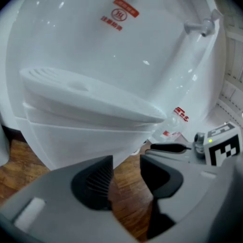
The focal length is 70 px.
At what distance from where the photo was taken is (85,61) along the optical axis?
63mm

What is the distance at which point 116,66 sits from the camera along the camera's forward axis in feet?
0.259

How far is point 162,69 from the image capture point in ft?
0.326

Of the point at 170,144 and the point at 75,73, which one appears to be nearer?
the point at 75,73

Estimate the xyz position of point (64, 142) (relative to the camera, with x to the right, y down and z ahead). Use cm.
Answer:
(-8.5, 3.1, 8.8)

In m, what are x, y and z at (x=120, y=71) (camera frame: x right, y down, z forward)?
(-0.002, -0.068, 0.086)

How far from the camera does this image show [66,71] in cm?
5.9

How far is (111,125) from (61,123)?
2.59 inches

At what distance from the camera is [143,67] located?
0.091 metres

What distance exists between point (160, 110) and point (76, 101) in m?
0.163

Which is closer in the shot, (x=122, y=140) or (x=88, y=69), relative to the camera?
(x=88, y=69)

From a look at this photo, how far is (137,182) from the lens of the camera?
38.5cm

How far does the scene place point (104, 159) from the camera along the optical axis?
0.082m

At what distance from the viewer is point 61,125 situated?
0.242 ft

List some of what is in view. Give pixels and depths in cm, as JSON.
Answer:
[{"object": "drip tray", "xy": [86, 102], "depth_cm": 5.5}]

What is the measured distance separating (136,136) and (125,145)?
0.037 meters

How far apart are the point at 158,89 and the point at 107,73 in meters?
0.102

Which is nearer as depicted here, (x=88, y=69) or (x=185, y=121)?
(x=88, y=69)
